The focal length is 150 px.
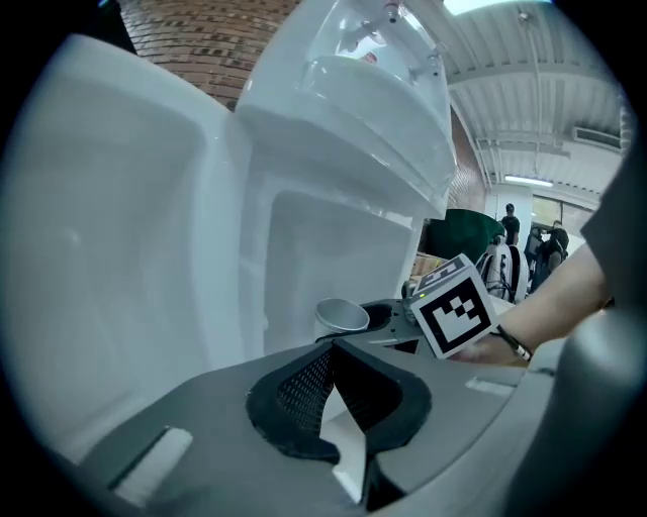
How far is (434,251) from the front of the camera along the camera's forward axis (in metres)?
1.178

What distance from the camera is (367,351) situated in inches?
3.27

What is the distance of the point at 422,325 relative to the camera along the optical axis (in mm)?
120

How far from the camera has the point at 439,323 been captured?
11.3 cm

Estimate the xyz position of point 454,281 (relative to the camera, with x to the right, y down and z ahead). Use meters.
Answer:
(0.111, 0.019, 0.108)

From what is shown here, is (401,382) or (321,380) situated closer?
(401,382)

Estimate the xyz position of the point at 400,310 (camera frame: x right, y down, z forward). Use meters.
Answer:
(0.090, 0.061, 0.168)

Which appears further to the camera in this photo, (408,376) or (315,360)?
(315,360)

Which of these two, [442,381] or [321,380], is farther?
[321,380]

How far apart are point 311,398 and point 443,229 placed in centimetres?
138.7

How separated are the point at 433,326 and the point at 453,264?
76 millimetres

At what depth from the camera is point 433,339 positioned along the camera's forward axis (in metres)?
0.114

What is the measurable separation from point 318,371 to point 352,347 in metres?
0.025

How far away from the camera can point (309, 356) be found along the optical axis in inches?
3.09

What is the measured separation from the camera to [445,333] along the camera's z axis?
0.109 metres

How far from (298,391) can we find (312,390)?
0.047ft

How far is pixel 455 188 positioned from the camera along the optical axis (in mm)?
1445
